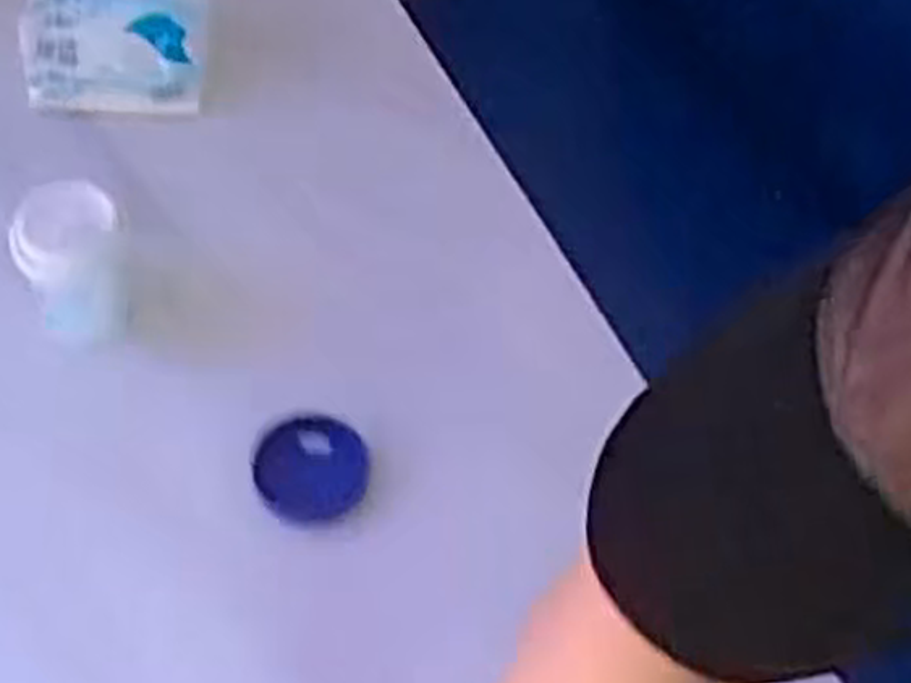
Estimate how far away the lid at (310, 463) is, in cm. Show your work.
Endpoints: (249, 468), (371, 468)
Actual size ≈ 6.0 cm
Size in pixels = 371 - 249 = 122 px
Focal length ≈ 1270 px
Depth = focal length × actual size / size in pixels = 1270 × 6.0 / 122 = 62.5 cm
